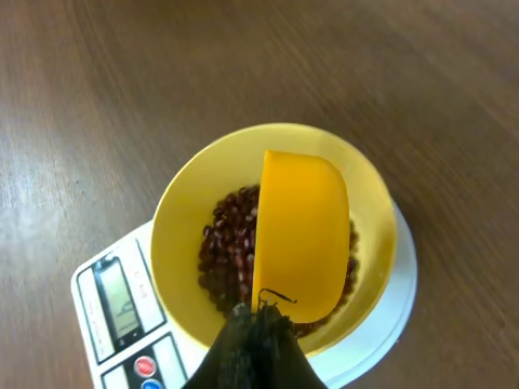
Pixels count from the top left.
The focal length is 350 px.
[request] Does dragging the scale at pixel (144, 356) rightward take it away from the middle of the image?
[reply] no
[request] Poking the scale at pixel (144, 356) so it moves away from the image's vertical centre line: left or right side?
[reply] right
